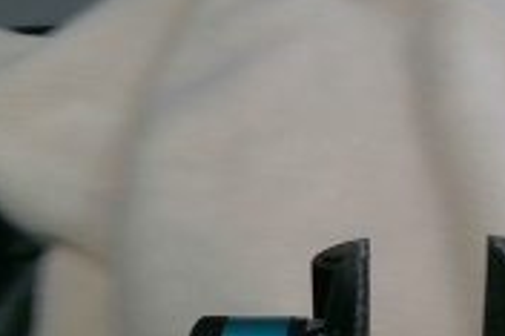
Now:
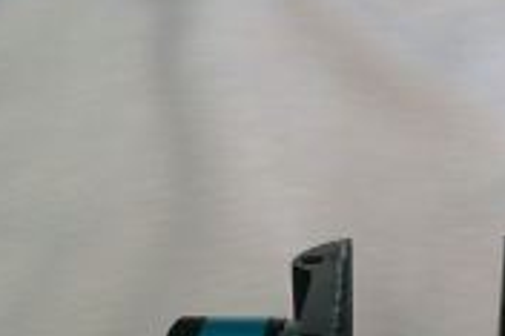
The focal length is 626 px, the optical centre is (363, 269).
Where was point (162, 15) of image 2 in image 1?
[416, 75]
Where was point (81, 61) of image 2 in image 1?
[355, 104]
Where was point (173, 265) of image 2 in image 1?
[449, 274]
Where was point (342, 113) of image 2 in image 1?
out of view
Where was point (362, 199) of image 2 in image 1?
out of view
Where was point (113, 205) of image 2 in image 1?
[395, 221]
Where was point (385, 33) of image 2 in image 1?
out of view
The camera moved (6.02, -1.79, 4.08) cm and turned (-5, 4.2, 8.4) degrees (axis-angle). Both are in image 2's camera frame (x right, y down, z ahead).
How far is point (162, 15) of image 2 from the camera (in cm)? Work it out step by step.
Same point in image 1: (416, 75)
Lens distortion: small
With the camera's turn undone = (416, 75) rotated by (5, -4.2, -8.4) degrees = (337, 11)
Shift in x = 337 - 162 = 175 px
Pixels from centre = 337 - 363 = -26 px
Depth = (focal length * move right - pixels from centre * move ahead) / shift = (626 * 6.02 - (-26) * 4.08) / 175 = (3768.52 - (-106.08)) / 175 = 3874.6 / 175 = 22.1 cm
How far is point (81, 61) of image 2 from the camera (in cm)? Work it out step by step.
Same point in image 1: (355, 104)
Lens distortion: small
With the camera's turn undone = (355, 104) rotated by (5, -4.2, -8.4) degrees = (279, 50)
Shift in x = 279 - 81 = 198 px
Pixels from centre = 279 - 363 = -84 px
Depth = (focal length * move right - pixels from centre * move ahead) / shift = (626 * 6.02 - (-84) * 4.08) / 198 = (3768.52 - (-342.72)) / 198 = 4111.24 / 198 = 20.8 cm
